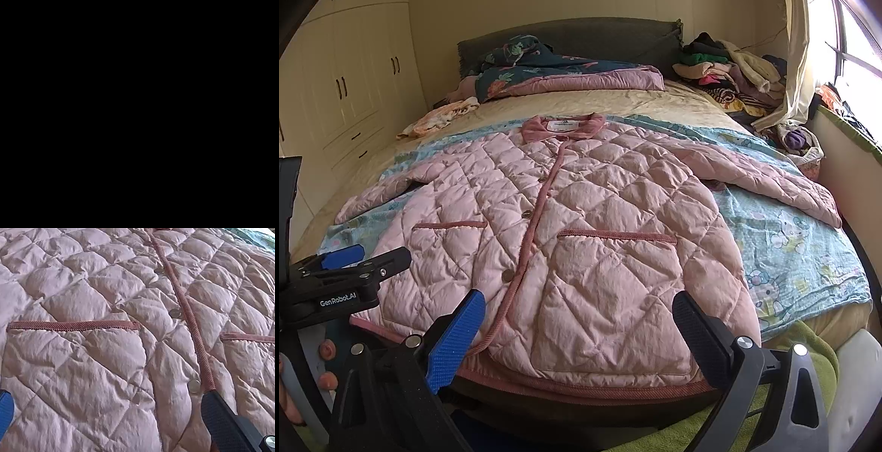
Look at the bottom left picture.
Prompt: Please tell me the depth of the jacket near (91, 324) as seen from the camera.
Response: 0.242 m

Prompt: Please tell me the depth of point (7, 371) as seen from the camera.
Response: 0.191 m

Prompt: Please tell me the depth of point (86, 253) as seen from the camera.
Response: 0.344 m

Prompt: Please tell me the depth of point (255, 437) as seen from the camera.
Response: 0.074 m

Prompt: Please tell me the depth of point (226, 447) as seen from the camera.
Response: 0.085 m

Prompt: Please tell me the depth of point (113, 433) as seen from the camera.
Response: 0.181 m

